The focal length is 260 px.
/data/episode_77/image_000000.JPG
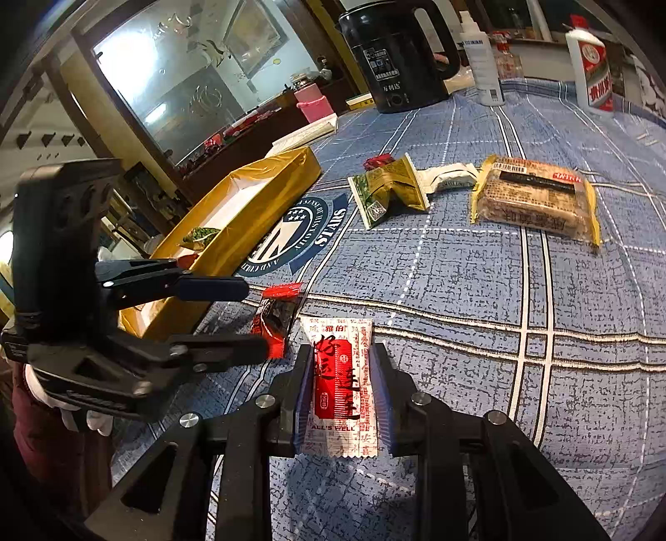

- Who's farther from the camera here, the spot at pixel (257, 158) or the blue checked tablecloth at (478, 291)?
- The more distant is the spot at pixel (257, 158).
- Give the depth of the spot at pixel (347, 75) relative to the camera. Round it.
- The depth is 126 cm.
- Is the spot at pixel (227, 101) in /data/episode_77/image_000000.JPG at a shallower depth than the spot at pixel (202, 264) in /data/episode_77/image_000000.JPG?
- no
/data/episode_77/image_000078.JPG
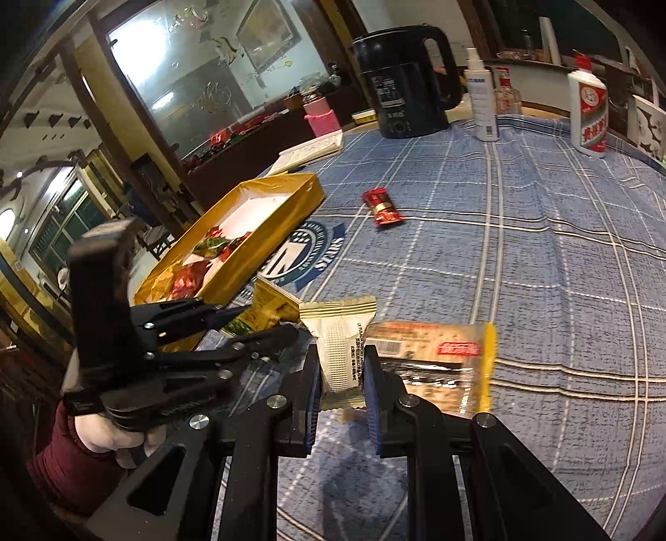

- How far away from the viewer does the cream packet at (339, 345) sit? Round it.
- Estimated at 12 cm.
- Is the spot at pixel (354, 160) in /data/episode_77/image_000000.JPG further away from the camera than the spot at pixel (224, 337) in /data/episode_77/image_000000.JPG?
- yes
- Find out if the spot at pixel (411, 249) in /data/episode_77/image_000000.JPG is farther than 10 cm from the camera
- yes
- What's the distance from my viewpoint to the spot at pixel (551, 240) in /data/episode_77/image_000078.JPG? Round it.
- Close to 18 cm.
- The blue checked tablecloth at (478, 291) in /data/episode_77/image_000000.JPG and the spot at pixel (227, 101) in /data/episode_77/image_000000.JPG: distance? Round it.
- 169 cm
